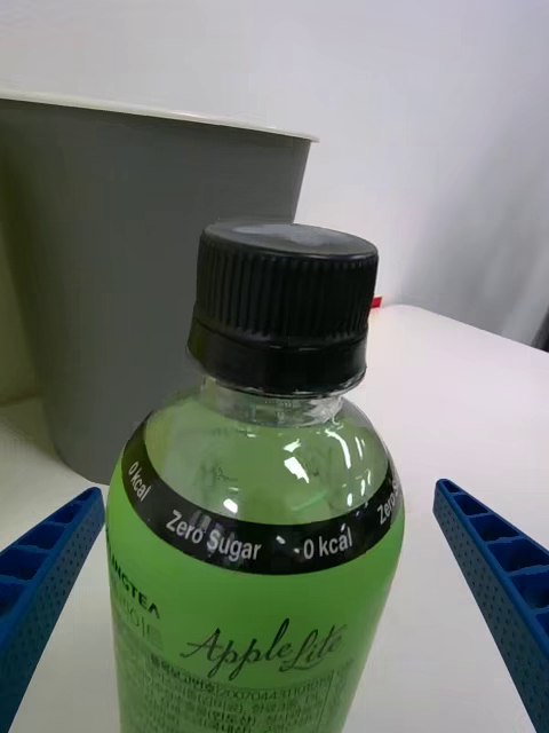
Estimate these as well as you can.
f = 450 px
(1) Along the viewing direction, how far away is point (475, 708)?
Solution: 20.4 cm
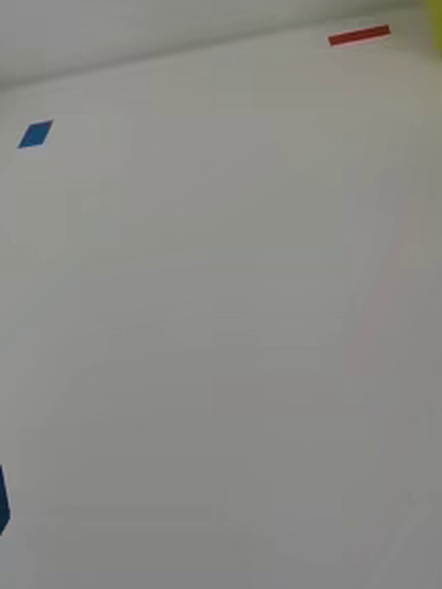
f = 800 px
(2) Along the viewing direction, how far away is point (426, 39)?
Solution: 54.7 cm
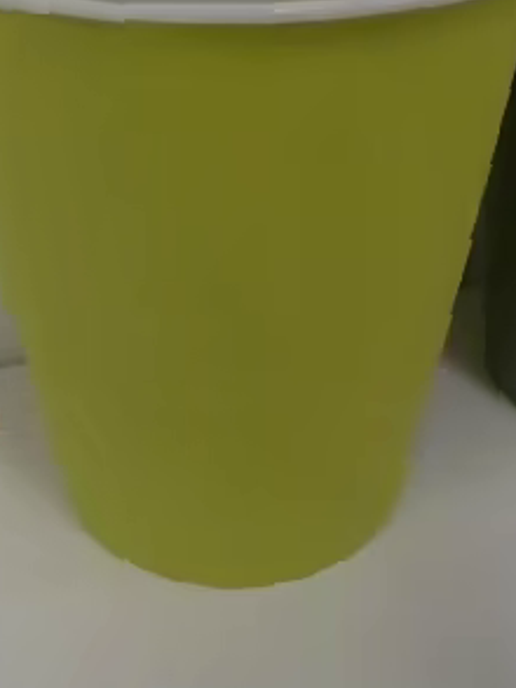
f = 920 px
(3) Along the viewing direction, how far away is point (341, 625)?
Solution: 34.8 cm
